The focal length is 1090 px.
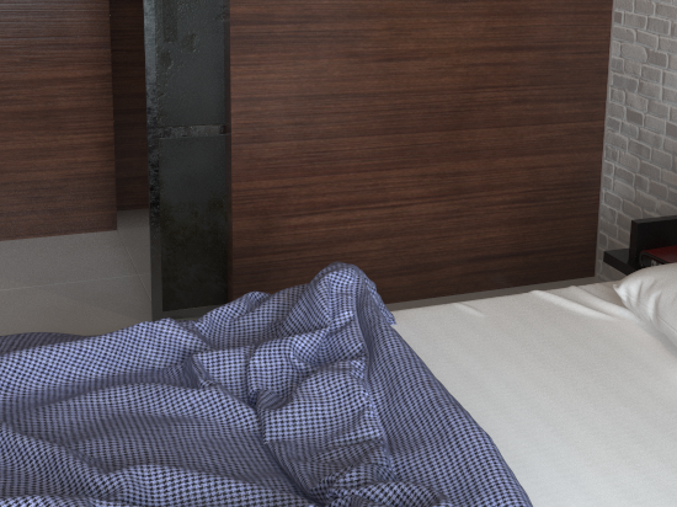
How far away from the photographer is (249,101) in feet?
12.3

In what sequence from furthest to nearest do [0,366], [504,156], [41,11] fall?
1. [41,11]
2. [504,156]
3. [0,366]

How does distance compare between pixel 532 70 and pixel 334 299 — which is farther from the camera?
pixel 532 70

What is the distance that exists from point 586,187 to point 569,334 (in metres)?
1.63

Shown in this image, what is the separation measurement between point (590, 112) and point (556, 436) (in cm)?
219

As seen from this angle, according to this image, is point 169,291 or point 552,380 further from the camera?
point 169,291

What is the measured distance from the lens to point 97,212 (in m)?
4.98

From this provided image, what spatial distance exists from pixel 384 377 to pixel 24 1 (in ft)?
10.00

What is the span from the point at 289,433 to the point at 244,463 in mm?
125

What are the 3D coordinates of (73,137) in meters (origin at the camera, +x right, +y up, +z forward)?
(-1.15, 0.51, 4.84)

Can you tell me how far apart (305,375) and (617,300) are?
1101 millimetres

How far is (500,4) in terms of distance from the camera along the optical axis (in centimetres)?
394

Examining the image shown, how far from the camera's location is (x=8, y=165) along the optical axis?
189 inches

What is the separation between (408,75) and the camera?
392cm

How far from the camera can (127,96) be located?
5153 millimetres

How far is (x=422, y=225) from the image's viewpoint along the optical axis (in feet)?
13.6

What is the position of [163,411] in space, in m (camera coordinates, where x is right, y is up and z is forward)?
(-0.35, -0.31, 2.27)

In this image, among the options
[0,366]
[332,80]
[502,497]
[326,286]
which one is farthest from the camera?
[332,80]

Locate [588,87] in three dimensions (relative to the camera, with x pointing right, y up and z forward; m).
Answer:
(0.99, 0.65, 4.18)

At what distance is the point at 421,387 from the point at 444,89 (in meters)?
2.06

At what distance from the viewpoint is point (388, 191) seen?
13.3 feet

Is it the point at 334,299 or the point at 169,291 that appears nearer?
the point at 334,299

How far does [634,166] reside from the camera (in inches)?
161
